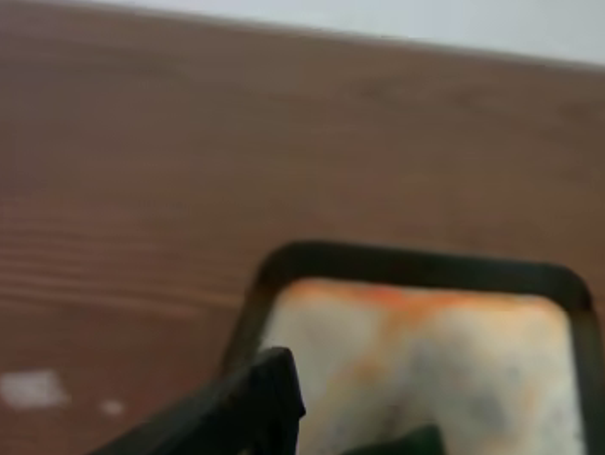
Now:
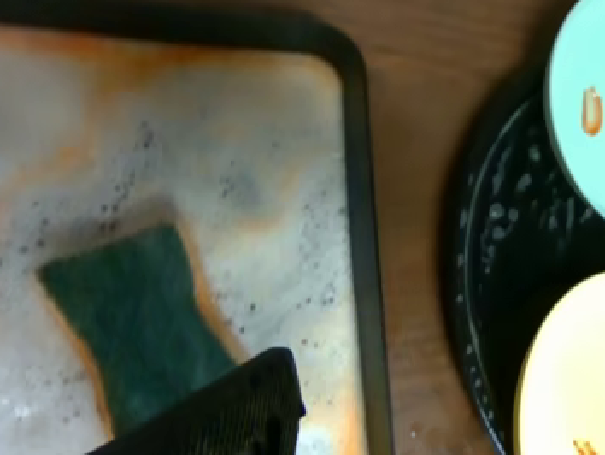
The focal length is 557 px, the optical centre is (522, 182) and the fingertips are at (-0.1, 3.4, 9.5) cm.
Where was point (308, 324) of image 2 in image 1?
out of view
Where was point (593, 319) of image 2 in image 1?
out of view
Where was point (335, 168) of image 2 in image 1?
[569, 395]
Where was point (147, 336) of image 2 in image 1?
out of view
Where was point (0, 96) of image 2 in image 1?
[327, 331]
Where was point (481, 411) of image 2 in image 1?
out of view
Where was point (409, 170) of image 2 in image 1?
out of view
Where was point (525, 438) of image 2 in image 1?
out of view
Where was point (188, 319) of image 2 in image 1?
out of view
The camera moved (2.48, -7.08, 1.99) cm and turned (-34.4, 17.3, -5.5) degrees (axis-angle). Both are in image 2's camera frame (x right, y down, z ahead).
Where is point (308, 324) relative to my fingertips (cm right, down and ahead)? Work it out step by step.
In image 1: out of view, so can't triangulate
Depth by eye ≈ 26.6 cm
Right of the camera = (x - centre x) * depth / focal length = (308 - 522) * 26.6 / 557 = -10.2 cm
Down from the camera = (y - centre y) * depth / focal length = (324 - 182) * 26.6 / 557 = 6.8 cm
Offset = (right, down, depth) - fingertips = (-10.2, 6.8, 26.6) - (-0.1, 3.4, 9.5) = (-10.1, 3.4, 17.1) cm
Between the fingers? no
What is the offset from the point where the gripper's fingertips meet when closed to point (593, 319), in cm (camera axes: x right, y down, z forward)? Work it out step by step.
In image 1: out of view, so can't triangulate
Depth by eye ≈ 34.0 cm
Right of the camera = (x - centre x) * depth / focal length = (593 - 522) * 34.0 / 557 = 4.3 cm
Down from the camera = (y - centre y) * depth / focal length = (319 - 182) * 34.0 / 557 = 8.4 cm
Offset = (right, down, depth) - fingertips = (4.3, 8.4, 34.0) - (-0.1, 3.4, 9.5) = (4.4, 5.0, 24.5) cm
Between the fingers? no
